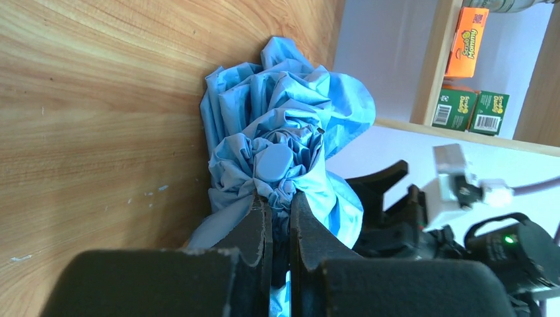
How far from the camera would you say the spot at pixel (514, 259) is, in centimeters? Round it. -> I'd say 24 cm.
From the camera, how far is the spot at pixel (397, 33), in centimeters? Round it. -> It's roughly 70 cm from the lens.
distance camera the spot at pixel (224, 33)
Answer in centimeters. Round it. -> Around 21 cm.
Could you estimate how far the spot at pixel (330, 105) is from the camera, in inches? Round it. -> About 8 in.
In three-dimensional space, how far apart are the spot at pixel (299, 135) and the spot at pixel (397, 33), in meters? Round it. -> approx 0.67 m
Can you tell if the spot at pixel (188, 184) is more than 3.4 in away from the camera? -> yep
